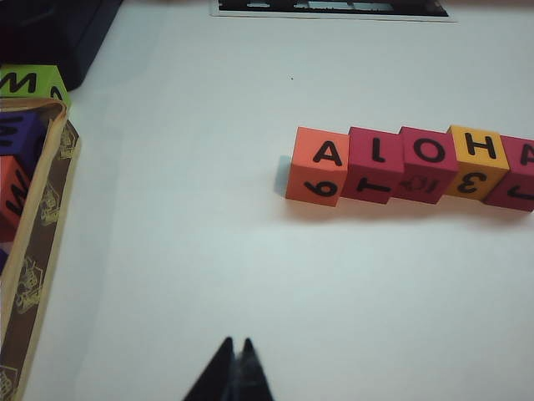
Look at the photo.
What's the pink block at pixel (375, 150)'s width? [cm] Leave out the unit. 5.0
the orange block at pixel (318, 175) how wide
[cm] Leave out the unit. 5.0
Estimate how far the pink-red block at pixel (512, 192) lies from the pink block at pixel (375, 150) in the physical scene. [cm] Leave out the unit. 14.3
